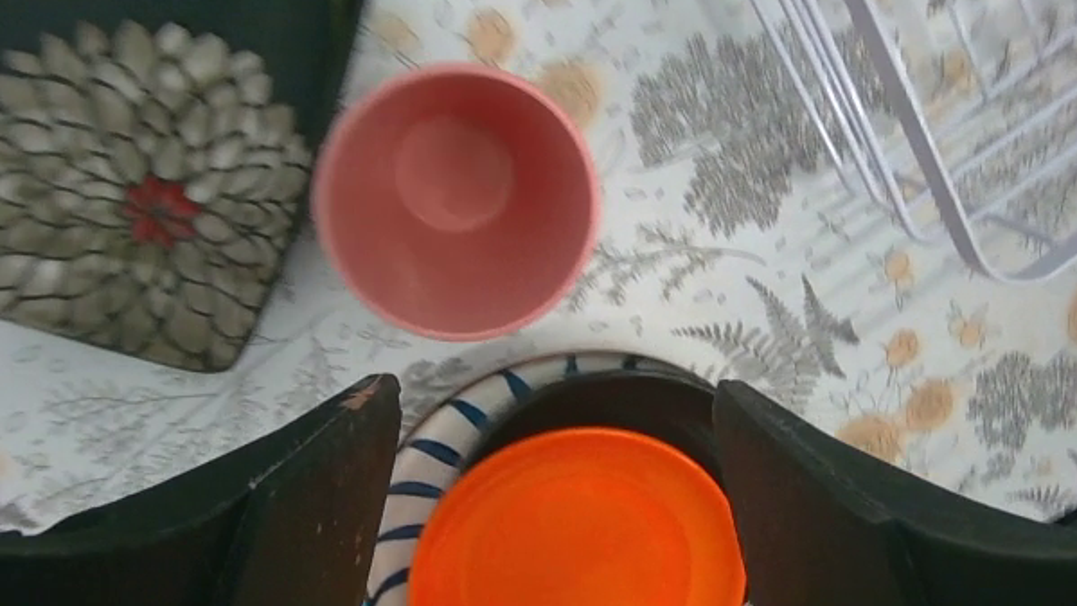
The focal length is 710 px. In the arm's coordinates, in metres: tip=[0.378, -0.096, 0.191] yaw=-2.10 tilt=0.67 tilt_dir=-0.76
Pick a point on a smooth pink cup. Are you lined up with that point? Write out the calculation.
Smooth pink cup: at (457, 187)
Where the gripper would land if lowered straight down: (520, 321)
Offset right in the picture ≈ -0.014 m
Offset up in the picture ≈ 0.034 m
Picture right, in the arm's axes = (cos(yaw), sin(yaw)) = (cos(-2.10), sin(-2.10)) = (-0.505, -0.863)
Picture up, in the arm's axes = (-sin(yaw), cos(yaw)) = (0.863, -0.505)
Move = offset right × picture right + offset up × picture up = -0.014 × (-0.505, -0.863) + 0.034 × (0.863, -0.505) = (0.036, -0.005) m
Target = tip + move = (0.378, -0.096) + (0.036, -0.005) = (0.414, -0.101) m
Distance to move = √(0.036² + (-0.005)²) = 0.036 m
Lined up (within 0.02 m)? 0.036 ≥ 0.02, so no
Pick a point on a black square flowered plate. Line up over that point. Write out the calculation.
Black square flowered plate: at (182, 4)
Where the gripper would land if lowered straight down: (520, 321)
Offset right in the picture ≈ -0.112 m
Offset up in the picture ≈ 0.102 m
Picture right, in the arm's axes = (cos(yaw), sin(yaw)) = (cos(-2.10), sin(-2.10)) = (-0.505, -0.863)
Picture up, in the arm's axes = (-sin(yaw), cos(yaw)) = (0.863, -0.505)
Move = offset right × picture right + offset up × picture up = -0.112 × (-0.505, -0.863) + 0.102 × (0.863, -0.505) = (0.145, 0.045) m
Target = tip + move = (0.378, -0.096) + (0.145, 0.045) = (0.523, -0.051) m
Distance to move = √(0.145² + 0.045²) = 0.152 m
Lined up before the move (within 0.02 m)? 0.152 ≥ 0.02, so no
